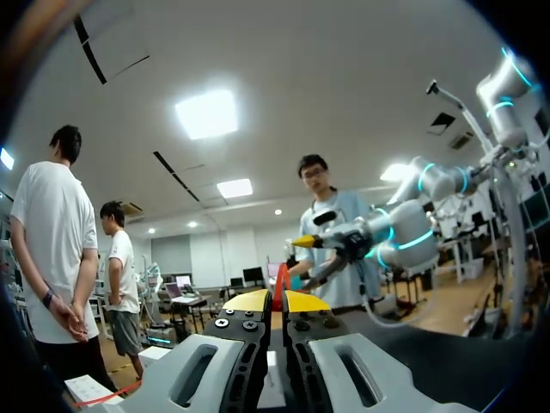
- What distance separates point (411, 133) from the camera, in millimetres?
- Approx. 2310 millimetres.
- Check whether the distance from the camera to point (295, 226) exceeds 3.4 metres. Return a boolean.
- True
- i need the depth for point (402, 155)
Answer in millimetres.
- Approx. 2977 millimetres.
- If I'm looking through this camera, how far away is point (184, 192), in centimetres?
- Approx. 304.8 centimetres.
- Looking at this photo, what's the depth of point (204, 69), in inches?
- Approx. 44.3 inches.
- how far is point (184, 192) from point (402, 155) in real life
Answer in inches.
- Approx. 171.7 inches.
